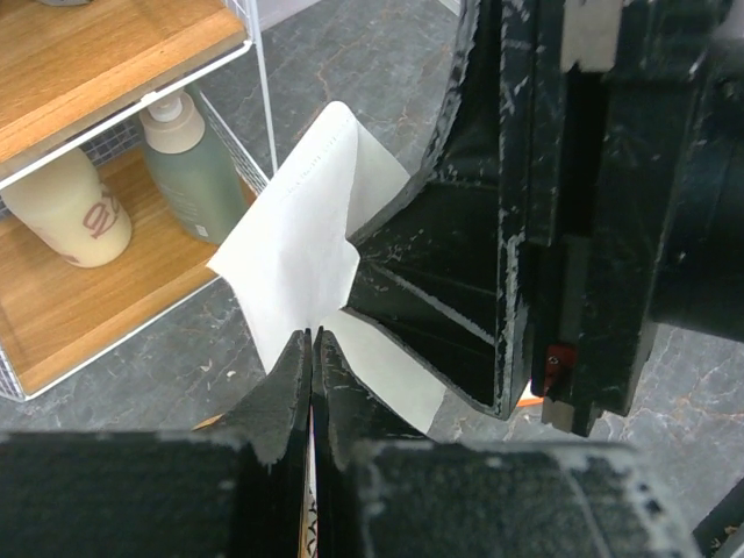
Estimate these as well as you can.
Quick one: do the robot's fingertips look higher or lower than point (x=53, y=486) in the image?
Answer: higher
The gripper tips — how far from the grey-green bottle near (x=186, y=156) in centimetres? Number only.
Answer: 29
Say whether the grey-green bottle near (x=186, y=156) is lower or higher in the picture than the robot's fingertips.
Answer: higher
